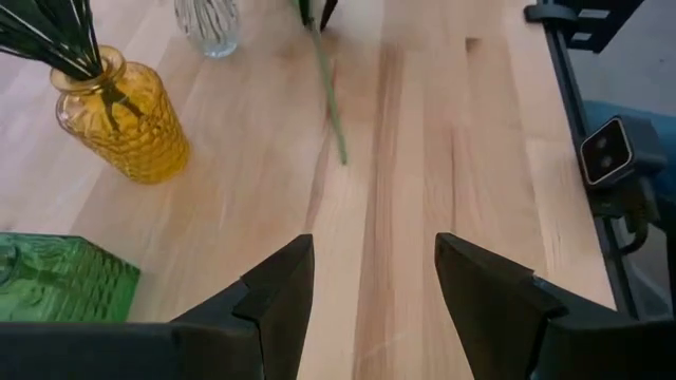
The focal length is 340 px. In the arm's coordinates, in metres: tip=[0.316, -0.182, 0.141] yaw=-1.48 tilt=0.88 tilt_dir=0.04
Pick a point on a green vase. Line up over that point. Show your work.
Green vase: pixel (67, 283)
Spot straight below the gripper: (343, 329)
Offset right in the picture ≈ -0.157 m
Offset up in the picture ≈ 0.013 m
Picture right, in the arm's axes = (cos(yaw), sin(yaw)) = (cos(-1.48), sin(-1.48)) = (0.091, -0.996)
Picture up, in the arm's axes = (-sin(yaw), cos(yaw)) = (0.996, 0.091)
Move = offset right × picture right + offset up × picture up = -0.157 × (0.091, -0.996) + 0.013 × (0.996, 0.091) = (-0.001, 0.158) m
New position = tip + move = (0.316, -0.182) + (-0.001, 0.158) = (0.315, -0.024) m
Length of the move = √((-0.001)² + 0.158²) = 0.158 m
Lined up before moving (within 0.02 m)? 0.158 ≥ 0.02, so no
